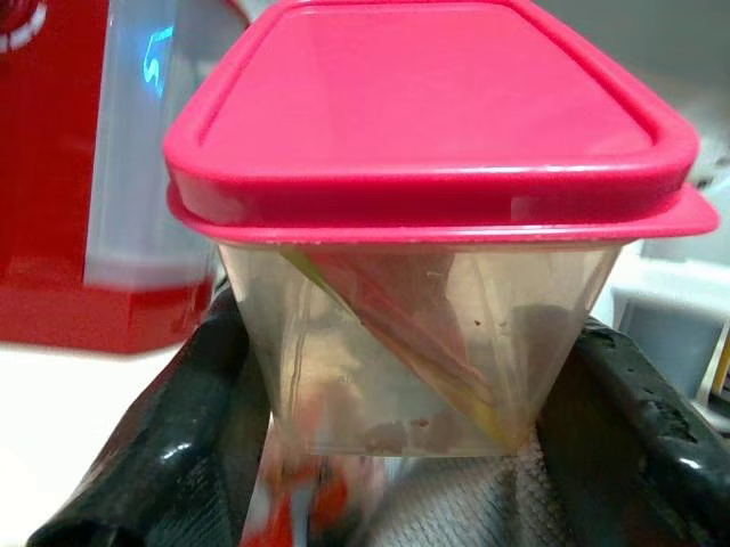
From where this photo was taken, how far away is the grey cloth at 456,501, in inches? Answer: roughly 3.1 inches
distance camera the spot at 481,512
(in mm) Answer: roughly 77 millimetres
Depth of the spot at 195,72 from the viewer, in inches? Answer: roughly 12.7 inches
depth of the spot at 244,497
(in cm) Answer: roughly 6.9 centimetres
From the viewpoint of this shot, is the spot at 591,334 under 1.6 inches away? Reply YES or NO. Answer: NO
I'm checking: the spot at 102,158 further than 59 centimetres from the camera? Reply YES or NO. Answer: NO
